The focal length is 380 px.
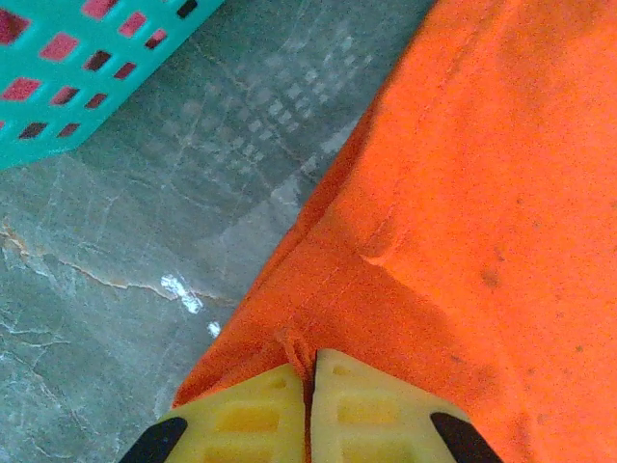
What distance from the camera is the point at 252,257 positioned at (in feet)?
0.376

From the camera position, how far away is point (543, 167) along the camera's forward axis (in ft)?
0.340

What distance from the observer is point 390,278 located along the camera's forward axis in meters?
0.107

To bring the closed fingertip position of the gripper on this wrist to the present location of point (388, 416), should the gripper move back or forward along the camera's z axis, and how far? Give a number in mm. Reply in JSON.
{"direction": "back", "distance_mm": 23}

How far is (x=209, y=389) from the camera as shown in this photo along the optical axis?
113mm

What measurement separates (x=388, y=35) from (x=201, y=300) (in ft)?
0.311

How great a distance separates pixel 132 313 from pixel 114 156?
50 millimetres

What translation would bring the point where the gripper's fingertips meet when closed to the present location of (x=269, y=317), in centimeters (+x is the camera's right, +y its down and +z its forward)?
(-1.1, -1.0, 1.8)

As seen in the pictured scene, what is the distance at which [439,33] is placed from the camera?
100 mm

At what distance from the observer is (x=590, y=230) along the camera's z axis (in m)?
0.104

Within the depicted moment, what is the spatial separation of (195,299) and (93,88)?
0.211 ft

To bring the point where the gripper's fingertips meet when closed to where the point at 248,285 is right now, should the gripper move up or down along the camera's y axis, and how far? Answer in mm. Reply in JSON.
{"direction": "up", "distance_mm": 18}

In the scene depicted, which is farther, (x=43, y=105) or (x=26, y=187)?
(x=26, y=187)

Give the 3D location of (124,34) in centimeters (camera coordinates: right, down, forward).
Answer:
(-3.7, -4.1, 7.8)

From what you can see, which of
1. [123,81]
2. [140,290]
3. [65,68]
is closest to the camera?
[65,68]

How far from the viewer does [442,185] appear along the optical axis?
10.6 cm

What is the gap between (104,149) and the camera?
11.6 centimetres

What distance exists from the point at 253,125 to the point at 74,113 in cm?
4.5

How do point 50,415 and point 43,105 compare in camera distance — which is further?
point 50,415

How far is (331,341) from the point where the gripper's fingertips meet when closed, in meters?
0.020

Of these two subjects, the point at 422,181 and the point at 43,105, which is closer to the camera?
the point at 43,105

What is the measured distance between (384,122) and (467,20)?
0.034m

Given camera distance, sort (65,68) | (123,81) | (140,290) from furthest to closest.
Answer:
(140,290) > (123,81) > (65,68)

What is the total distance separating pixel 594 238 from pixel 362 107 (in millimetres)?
74

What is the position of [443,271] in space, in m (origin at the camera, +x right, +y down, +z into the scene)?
(0.040, 0.011, 0.107)

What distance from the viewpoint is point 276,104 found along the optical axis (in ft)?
0.358

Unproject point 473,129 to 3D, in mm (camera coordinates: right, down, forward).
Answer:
(47, -28, 104)
